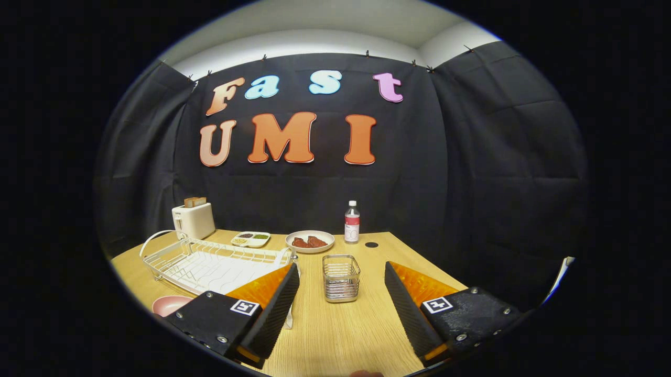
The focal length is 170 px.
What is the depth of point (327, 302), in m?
0.298
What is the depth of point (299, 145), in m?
0.818
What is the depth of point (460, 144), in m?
0.751
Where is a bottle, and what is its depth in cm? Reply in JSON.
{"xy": [353, 213], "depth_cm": 66.6}
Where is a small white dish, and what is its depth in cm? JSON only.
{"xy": [325, 236], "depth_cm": 71.4}
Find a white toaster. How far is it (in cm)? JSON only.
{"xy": [194, 225], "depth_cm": 50.2}
